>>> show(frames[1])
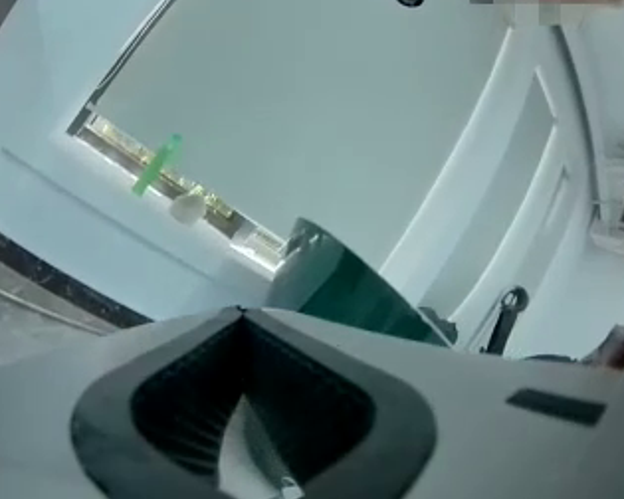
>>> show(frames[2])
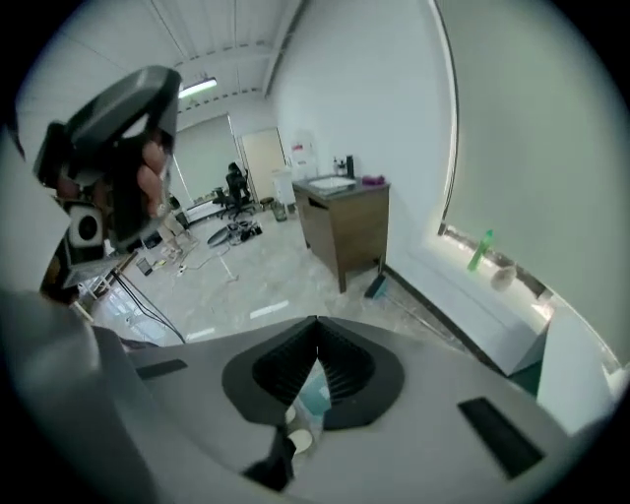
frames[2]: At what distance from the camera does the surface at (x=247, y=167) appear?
Around 133 in.
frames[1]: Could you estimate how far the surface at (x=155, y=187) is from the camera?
40 in or so.
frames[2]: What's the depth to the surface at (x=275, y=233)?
90 in or so.
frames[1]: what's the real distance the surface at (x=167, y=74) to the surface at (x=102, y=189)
It comes to 18 in.
